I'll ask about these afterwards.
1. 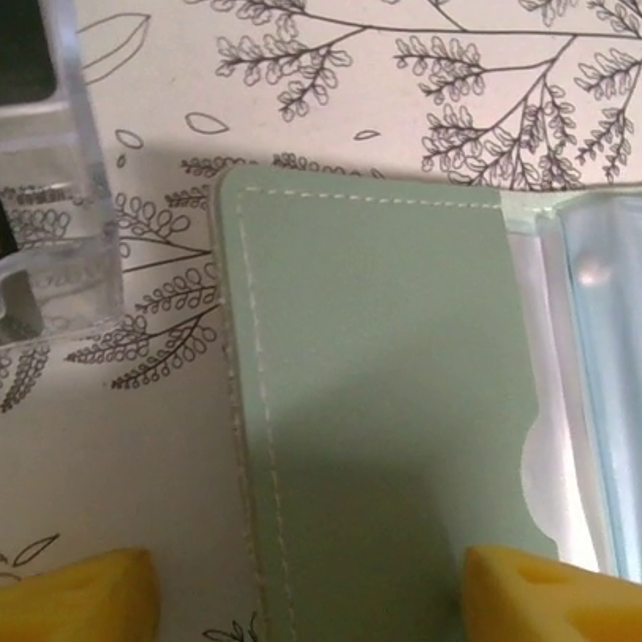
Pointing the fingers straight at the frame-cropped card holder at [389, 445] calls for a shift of 1.1 cm to the right and 2.0 cm up.
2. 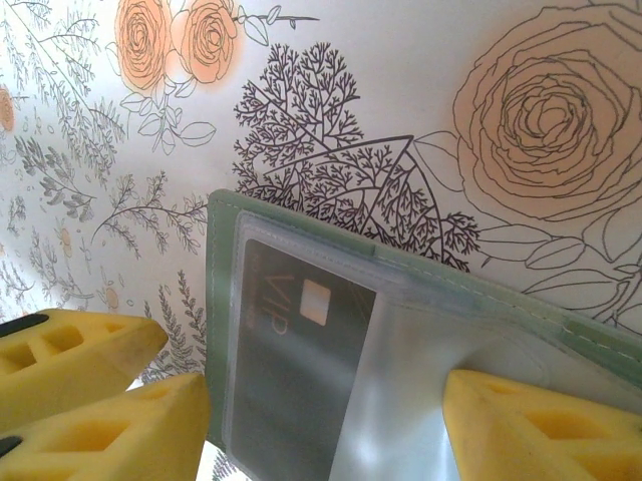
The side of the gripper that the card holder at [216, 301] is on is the left.
